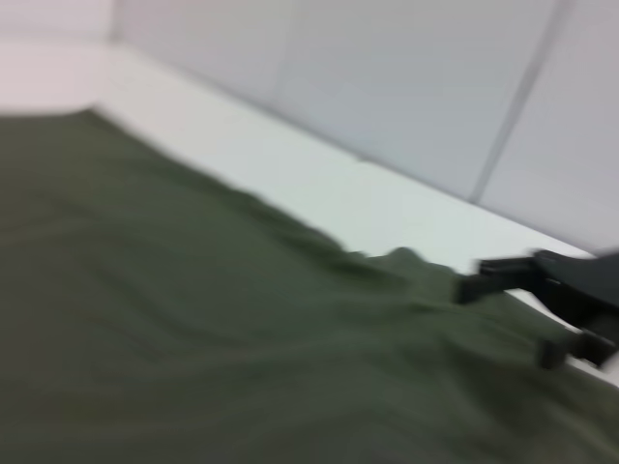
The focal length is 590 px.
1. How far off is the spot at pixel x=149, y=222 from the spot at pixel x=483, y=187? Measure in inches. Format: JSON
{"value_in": 21.8}
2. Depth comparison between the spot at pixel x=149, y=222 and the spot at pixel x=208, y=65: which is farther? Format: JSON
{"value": "spot at pixel x=208, y=65"}
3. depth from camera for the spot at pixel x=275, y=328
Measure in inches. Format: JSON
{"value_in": 16.3}
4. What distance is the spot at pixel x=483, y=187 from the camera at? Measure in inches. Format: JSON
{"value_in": 34.7}
